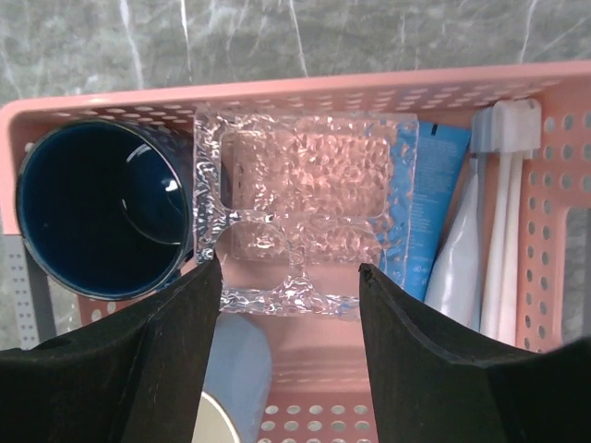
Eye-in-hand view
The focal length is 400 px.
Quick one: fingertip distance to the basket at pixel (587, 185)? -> 14.9 centimetres
